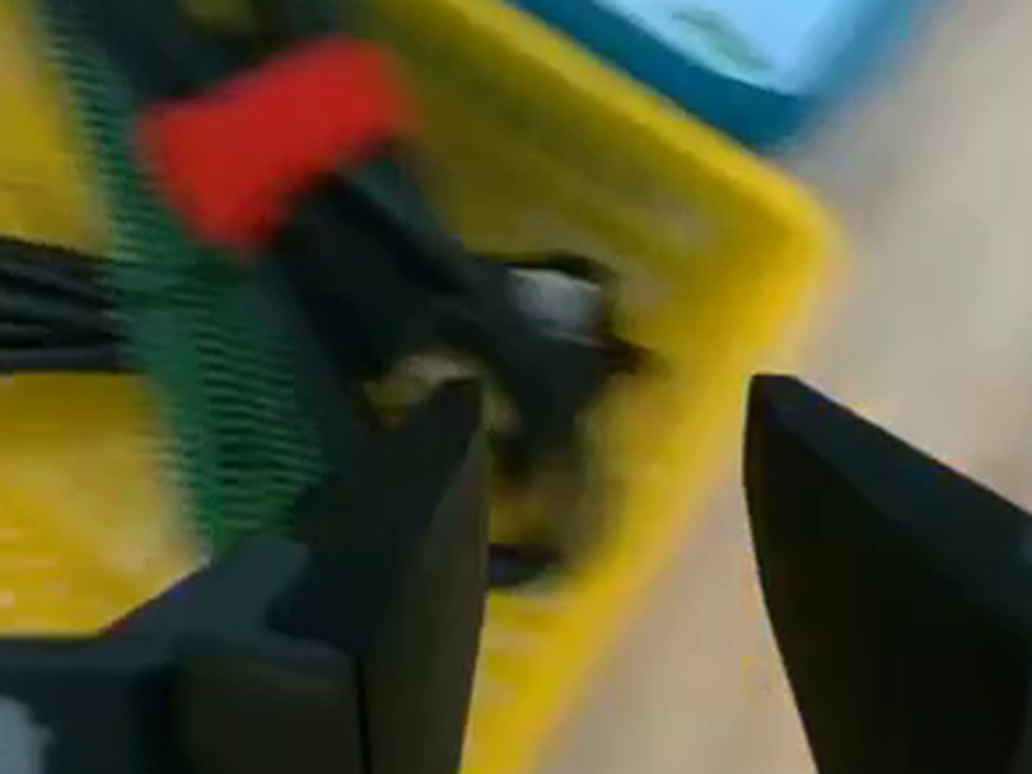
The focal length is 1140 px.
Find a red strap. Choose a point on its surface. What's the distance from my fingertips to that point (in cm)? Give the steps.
Where the fingertips would meet: at (630, 431), depth ≈ 11.0 cm
Red strap: at (243, 145), depth ≈ 14.7 cm
Ahead = object depth - fingertip depth = 14.7 - 11.0 = 3.7 cm
Right of the fingertips ≈ -4.7 cm
Down from the fingertips ≈ -3.0 cm
Total distance = sqrt(ahead^2 + right^2 + down^2) = sqrt(3.7^2 + (-4.7)^2 + (-3.0)^2) = 6.7 cm
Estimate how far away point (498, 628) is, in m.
0.144
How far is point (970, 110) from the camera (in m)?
0.231
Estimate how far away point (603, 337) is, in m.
0.172
